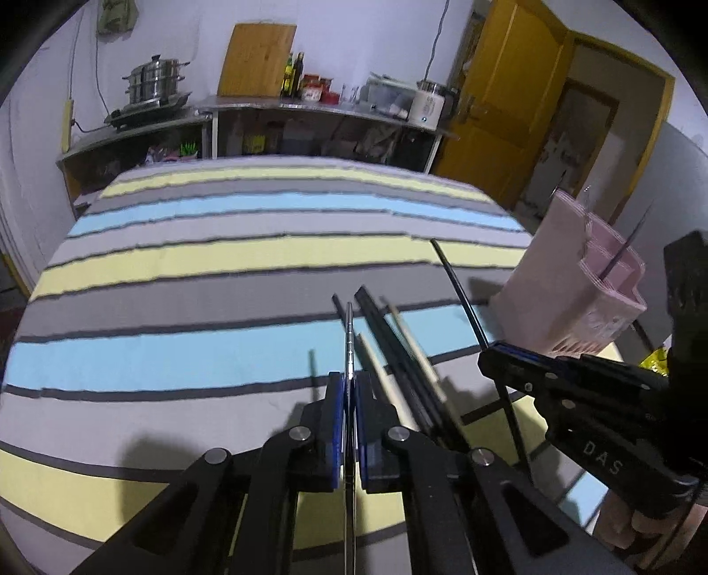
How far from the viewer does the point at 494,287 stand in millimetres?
283

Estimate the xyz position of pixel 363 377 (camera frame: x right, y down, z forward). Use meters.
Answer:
(0.005, 0.030, 0.115)

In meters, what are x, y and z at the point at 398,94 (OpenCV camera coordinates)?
(0.242, -1.073, 1.034)

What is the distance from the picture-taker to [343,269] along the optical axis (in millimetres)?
244

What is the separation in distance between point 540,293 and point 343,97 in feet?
4.665

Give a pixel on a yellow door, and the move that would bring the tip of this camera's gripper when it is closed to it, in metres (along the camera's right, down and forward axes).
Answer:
(509,102), offset (0.916, -1.226, 0.887)

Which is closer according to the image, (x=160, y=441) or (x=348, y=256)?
(x=160, y=441)

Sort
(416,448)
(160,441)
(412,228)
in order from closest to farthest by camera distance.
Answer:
1. (416,448)
2. (160,441)
3. (412,228)

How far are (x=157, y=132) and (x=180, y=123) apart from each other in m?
0.172

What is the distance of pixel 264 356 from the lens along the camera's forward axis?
0.172 metres

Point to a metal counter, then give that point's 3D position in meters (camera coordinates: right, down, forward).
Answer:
(309, 106), at (-0.161, -0.793, 0.841)

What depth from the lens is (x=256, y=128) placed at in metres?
1.067

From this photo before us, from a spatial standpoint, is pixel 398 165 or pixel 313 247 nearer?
pixel 313 247

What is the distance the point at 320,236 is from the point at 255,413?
0.185 m

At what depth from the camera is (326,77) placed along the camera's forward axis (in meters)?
1.031

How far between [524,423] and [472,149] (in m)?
1.582

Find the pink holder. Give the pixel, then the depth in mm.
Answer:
[575, 283], 154 mm

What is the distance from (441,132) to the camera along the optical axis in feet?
3.387

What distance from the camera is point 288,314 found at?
19.8 cm

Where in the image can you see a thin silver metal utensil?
(349, 327)

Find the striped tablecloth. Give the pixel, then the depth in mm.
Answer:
(221, 266), 216 mm

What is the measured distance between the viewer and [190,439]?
0.406 feet
